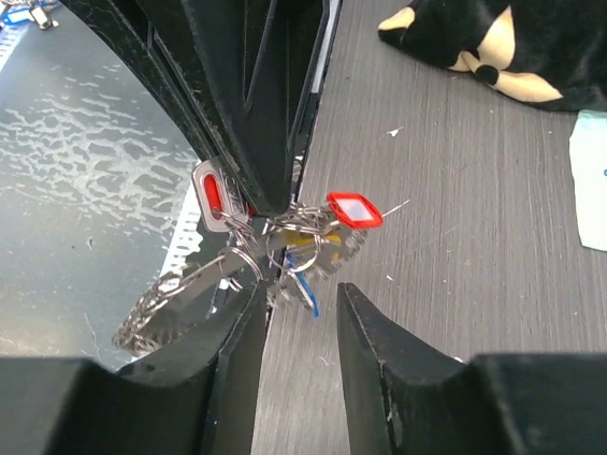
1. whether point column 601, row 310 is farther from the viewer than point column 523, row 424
Yes.
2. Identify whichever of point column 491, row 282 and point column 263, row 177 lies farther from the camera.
Point column 491, row 282.
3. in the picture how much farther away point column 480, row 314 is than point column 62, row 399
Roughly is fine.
39 cm.
